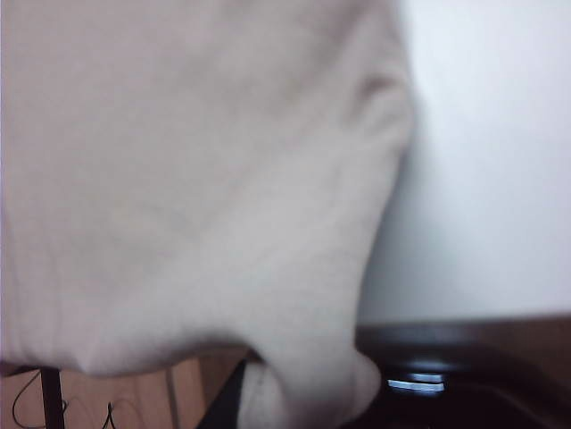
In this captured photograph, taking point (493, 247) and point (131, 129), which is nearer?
point (493, 247)

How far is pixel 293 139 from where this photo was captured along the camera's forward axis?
12.0 cm

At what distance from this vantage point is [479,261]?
0.096m

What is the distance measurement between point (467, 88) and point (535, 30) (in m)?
0.018

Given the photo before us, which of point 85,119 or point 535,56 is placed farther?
point 85,119

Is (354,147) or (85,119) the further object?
(85,119)

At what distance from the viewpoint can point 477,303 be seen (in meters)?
0.095

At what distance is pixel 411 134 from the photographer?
0.349 feet

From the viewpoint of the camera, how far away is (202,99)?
0.475 feet

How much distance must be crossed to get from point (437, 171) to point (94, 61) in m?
0.170

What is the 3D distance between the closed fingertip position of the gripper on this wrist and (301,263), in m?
0.028

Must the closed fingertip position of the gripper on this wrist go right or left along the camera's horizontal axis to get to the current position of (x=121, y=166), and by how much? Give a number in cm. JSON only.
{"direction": "left", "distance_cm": 6.2}

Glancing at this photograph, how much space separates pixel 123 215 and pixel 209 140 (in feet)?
0.191

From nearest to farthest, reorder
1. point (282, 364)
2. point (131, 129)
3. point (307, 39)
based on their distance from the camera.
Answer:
point (282, 364), point (307, 39), point (131, 129)

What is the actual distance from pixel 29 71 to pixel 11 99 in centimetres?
3.0

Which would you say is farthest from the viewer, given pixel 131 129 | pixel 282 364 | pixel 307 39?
pixel 131 129

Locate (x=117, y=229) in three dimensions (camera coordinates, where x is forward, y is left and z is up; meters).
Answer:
(0.174, 0.074, -0.007)

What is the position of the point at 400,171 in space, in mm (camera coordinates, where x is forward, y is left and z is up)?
(108, -29, 11)

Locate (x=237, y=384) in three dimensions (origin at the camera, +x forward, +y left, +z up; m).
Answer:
(0.086, 0.011, -0.036)

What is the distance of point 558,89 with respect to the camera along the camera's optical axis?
8.8 cm

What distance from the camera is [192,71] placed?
0.149m

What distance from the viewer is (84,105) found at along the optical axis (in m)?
0.193

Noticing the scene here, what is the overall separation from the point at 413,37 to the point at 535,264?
6.4 cm

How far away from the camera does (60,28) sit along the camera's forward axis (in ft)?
0.710

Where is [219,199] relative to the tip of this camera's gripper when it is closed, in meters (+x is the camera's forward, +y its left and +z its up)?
(0.041, 0.015, 0.042)

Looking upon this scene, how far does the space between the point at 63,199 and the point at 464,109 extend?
18.5 cm
